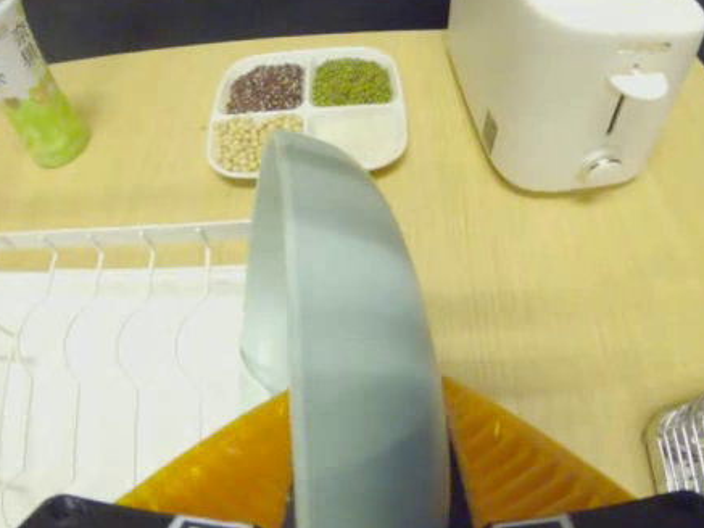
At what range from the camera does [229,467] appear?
103 mm

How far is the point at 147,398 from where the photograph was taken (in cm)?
28.8

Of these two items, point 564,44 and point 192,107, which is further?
point 192,107

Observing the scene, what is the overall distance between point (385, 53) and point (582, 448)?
462 mm

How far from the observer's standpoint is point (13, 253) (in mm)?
351

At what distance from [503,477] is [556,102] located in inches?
10.47

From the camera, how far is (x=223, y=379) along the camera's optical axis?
29.7cm

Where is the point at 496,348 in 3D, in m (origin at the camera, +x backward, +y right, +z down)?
(-0.311, 0.088, 0.062)

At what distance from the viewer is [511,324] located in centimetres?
32.0

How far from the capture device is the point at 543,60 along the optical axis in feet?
0.868

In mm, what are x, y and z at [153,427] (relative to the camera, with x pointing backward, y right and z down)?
(-278, -116, 115)

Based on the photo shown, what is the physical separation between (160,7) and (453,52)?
0.360 meters

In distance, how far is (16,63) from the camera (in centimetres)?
30.2

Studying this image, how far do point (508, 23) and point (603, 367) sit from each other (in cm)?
25.9

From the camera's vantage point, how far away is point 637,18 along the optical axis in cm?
23.2

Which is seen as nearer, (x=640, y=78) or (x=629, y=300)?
(x=640, y=78)

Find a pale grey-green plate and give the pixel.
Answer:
[348,364]

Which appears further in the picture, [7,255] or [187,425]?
[7,255]
